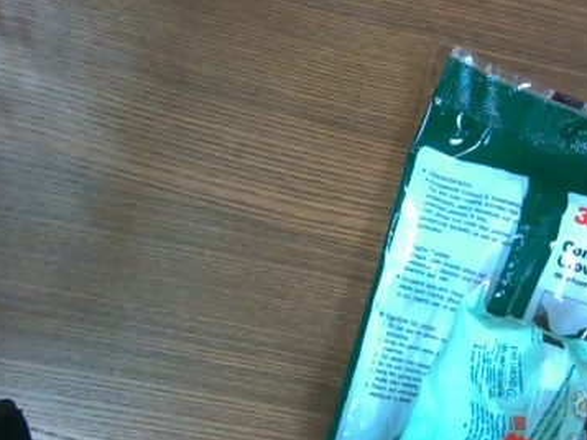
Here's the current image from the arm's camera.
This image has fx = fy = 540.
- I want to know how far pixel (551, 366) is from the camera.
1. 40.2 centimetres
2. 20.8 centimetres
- 2. 20.8 centimetres
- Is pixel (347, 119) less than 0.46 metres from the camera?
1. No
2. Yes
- 2. Yes
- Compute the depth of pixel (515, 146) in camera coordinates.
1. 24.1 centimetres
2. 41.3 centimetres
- 1. 24.1 centimetres
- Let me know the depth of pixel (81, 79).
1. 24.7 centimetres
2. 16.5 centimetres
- 1. 24.7 centimetres
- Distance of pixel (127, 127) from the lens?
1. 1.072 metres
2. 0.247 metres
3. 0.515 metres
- 2. 0.247 metres
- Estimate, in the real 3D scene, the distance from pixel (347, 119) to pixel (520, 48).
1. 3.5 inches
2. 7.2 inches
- 1. 3.5 inches
